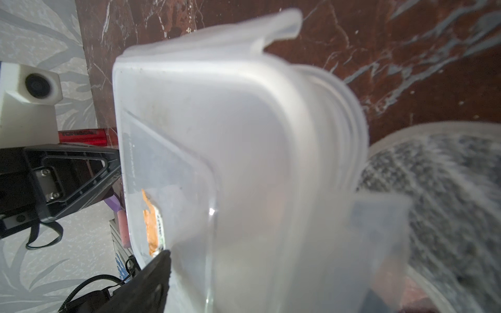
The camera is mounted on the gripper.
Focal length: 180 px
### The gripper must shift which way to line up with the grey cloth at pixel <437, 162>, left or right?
right

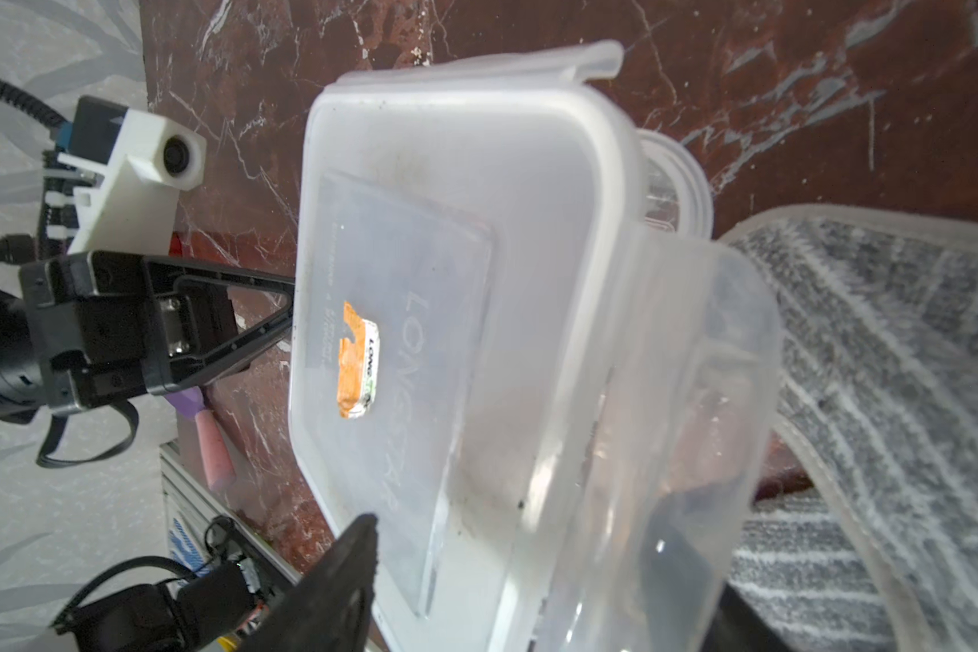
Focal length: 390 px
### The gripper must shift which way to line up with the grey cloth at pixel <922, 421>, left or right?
right

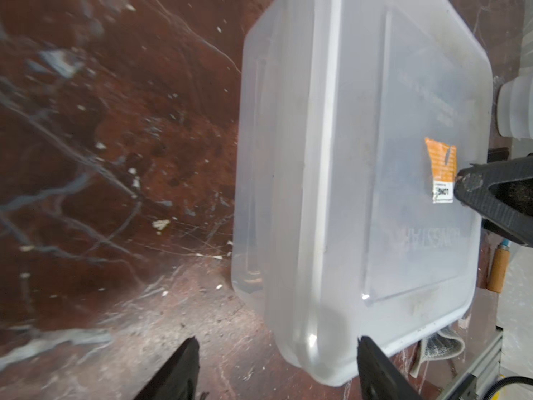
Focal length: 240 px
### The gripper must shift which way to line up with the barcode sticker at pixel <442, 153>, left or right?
right

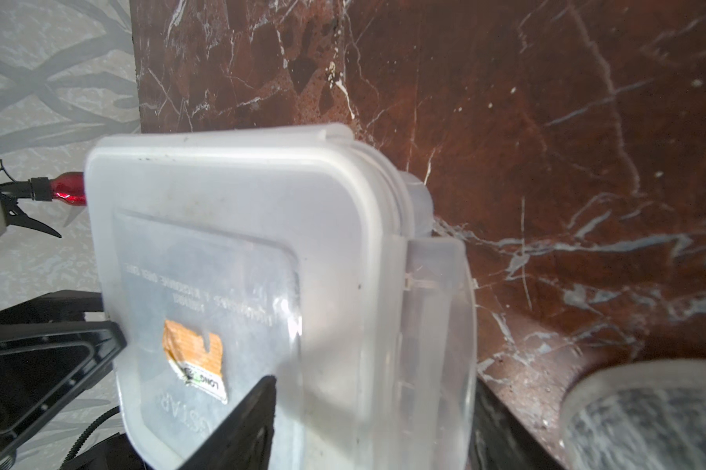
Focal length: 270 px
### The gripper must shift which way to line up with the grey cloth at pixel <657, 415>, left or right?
right

